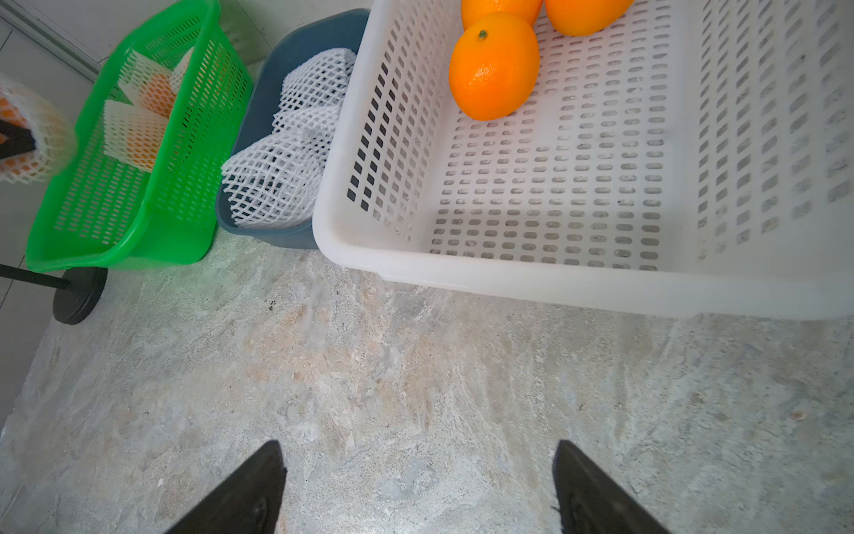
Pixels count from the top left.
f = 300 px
### If this photo were printed as a transparency, would the white basket located at (x=668, y=163) appear on the right or left when viewed face-down?
left

### To drag the white basket located at (x=668, y=163) away from the centre of the photo, which way should it be pulled, right or left?
right

